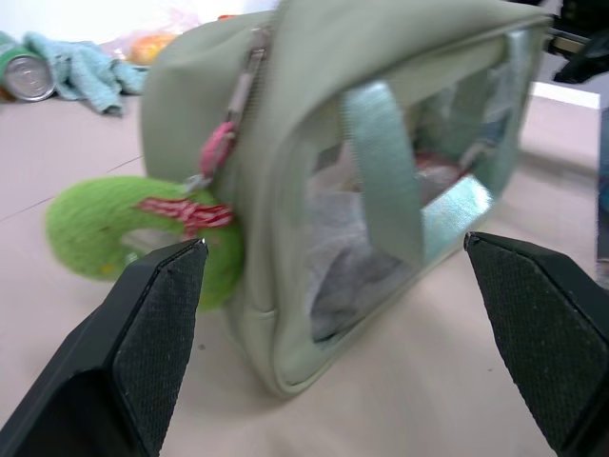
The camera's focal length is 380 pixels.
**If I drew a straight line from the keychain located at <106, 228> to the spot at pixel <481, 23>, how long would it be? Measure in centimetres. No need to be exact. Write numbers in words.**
Sixteen centimetres.

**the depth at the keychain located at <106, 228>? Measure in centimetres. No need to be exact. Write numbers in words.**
Thirteen centimetres.

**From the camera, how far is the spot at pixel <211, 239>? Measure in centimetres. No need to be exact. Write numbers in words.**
Thirteen centimetres.

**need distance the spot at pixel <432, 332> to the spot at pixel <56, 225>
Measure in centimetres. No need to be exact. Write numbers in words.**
Nineteen centimetres.

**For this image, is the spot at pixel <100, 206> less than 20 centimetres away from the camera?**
Yes.

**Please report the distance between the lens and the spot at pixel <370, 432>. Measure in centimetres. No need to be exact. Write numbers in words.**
Seventeen centimetres.

